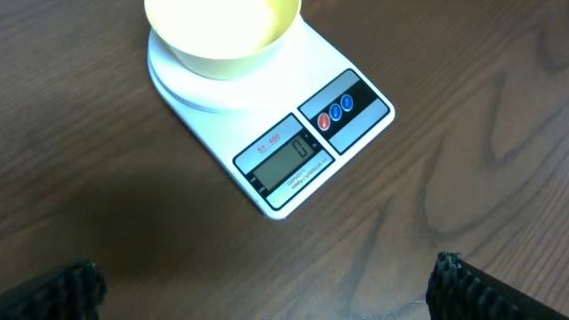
[request] Estimate depth: the surface at <289, 262>.
1. 129 mm 2. 561 mm 3. 62 mm 4. 269 mm
[reply] 4.
[request] Depth estimate for the surface at <390, 105>, please.
1. 613 mm 2. 313 mm
[reply] 2.
[request] Need depth of the surface at <216, 66> from the camera.
1. 251 mm 2. 681 mm 3. 152 mm 4. 413 mm
[reply] 1.
[request] What is the depth value of the surface at <262, 125>?
1. 162 mm 2. 510 mm 3. 287 mm
[reply] 3.
[request] Tell me the distance between the surface at <390, 105> and the surface at <35, 302>.
1. 195 mm 2. 296 mm
[reply] 2.
[request] Pick the nearer of the surface at <497, 17> and the surface at <207, 104>.
1. the surface at <497, 17> 2. the surface at <207, 104>
[reply] 2.
[request] Tell me how far into the scene the surface at <35, 302> sits, measured from the camera.
1. 96 mm 2. 68 mm
[reply] 2.
[request] Next, the distance between the surface at <207, 104> and the surface at <262, 125>.
1. 48 mm 2. 163 mm 3. 73 mm 4. 109 mm
[reply] 1.
